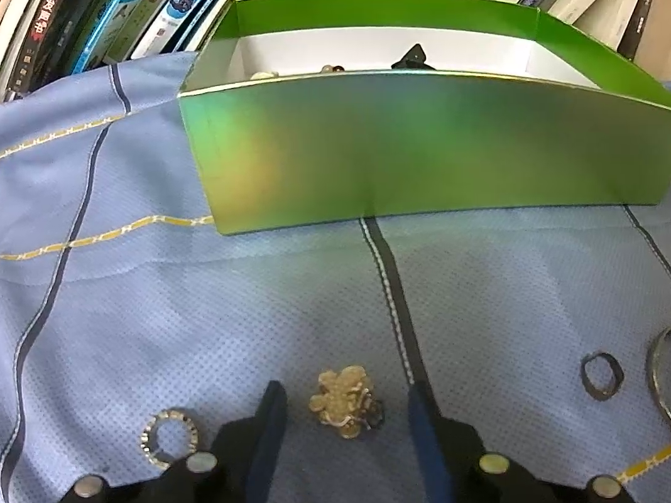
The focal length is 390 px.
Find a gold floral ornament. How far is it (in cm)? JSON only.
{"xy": [347, 404], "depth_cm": 12.0}
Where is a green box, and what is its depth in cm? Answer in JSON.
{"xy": [301, 146], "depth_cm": 14.1}
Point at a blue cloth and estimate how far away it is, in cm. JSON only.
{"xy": [43, 286], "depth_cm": 15.9}
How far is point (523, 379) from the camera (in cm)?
13.4
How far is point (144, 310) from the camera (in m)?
0.150
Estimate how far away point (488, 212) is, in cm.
18.4
